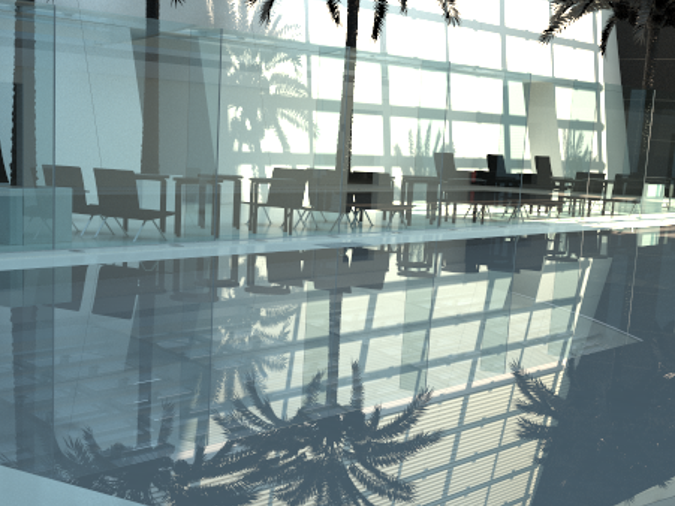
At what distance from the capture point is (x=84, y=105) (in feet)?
49.5

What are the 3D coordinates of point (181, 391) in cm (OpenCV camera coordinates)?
(-87, 77, 727)

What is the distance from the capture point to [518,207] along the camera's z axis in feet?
79.2

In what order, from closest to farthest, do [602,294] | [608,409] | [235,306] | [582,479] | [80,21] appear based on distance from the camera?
[582,479] → [608,409] → [235,306] → [602,294] → [80,21]

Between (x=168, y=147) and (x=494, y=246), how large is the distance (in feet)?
17.8

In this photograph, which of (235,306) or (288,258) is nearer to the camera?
(235,306)

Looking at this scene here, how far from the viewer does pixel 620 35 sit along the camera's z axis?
4374 cm

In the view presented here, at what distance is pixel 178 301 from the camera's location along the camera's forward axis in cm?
1121

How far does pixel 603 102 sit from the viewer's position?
87.3 feet

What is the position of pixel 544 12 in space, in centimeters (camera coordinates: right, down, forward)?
(591, -679, 3965)

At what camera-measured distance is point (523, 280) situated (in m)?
14.5

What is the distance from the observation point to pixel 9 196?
14269 millimetres

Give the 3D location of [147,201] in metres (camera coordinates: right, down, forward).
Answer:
(-2.32, -0.61, 16.07)

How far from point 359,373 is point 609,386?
5.07 feet

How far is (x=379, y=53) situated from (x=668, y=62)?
25066mm

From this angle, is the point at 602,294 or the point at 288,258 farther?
the point at 288,258

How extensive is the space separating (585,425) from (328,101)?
12.5 metres

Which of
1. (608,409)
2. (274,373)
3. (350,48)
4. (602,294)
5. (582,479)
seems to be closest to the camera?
(582,479)

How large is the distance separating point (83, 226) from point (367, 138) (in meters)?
5.94

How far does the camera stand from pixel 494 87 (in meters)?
22.9

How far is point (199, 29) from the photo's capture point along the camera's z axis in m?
16.6

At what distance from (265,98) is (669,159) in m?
14.5

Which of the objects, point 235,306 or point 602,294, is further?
point 602,294
